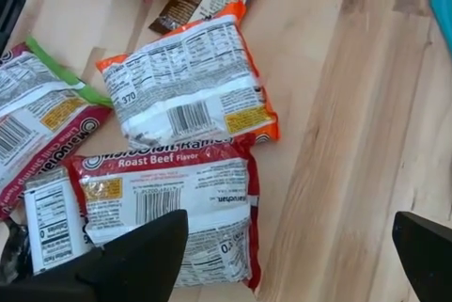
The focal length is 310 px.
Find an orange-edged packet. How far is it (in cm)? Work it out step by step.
Pixel: (186, 90)
Opposite edges: (116, 111), (256, 70)
Size in the image = √((256 − 116)² + (111 − 70)²) = 146 px
Actual size ≈ 11.9 cm
Depth = focal length × actual size ÷ size in the image = 310 × 11.9 ÷ 146 = 25.3 cm
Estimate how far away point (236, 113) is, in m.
0.23
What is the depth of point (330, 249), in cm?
23.1
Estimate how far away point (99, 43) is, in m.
0.30
